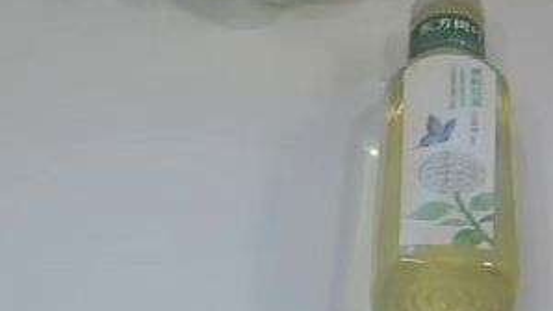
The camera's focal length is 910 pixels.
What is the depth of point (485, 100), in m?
0.417
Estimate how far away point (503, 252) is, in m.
0.367
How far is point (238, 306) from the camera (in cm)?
42.1
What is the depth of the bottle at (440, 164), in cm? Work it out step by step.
Physical span ≈ 5.7 cm
Opposite edges: (380, 160), (510, 169)
Span in pixels = √((510 - 380)² + (169 - 160)²) = 130 px
Distance = focal length · physical span / span in pixels = 910 · 5.7 / 130 = 39.9 cm
